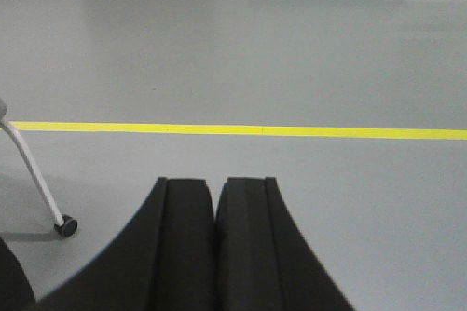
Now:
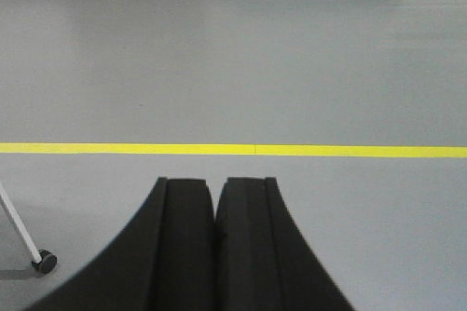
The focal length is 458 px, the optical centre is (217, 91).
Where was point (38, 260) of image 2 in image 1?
[61, 223]
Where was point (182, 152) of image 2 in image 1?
[193, 132]
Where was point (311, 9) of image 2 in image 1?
[320, 2]
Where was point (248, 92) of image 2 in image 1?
[257, 78]
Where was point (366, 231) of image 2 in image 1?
[366, 203]
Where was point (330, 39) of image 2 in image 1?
[337, 30]
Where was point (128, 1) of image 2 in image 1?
out of view
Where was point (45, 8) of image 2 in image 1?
[63, 0]
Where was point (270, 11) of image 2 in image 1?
[280, 4]
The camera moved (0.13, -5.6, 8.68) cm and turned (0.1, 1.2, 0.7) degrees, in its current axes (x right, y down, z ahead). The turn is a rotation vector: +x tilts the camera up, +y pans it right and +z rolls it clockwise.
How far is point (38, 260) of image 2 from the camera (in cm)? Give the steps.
In image 1: (61, 223)
Lens distortion: small
With the camera's turn undone = (61, 223) rotated by (-0.1, -1.2, -0.7) degrees = (52, 227)
Parallax in y = 227 − 260 = -33 px
Pixels from centre = 227 − 91 = 136 px
Depth = (focal length × move down − pixels from centre × move ahead) / parallax = (458 × (-5.6) − 136 × 8.68) / (-33) = (-2564.8 − 1180.48) / (-33) = -3745.28 / (-33) = 113.5 cm
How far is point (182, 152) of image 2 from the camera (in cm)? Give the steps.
In image 1: (193, 132)
Lens distortion: small
With the camera's turn undone = (193, 132) rotated by (-0.1, -1.2, -0.7) degrees = (184, 133)
Parallax in y = 133 − 152 = -19 px
Pixels from centre = 133 − 91 = 42 px
Depth = (focal length × move down − pixels from centre × move ahead) / parallax = (458 × (-5.6) − 42 × 8.68) / (-19) = (-2564.8 − 364.56) / (-19) = -2929.36 / (-19) = 154.2 cm
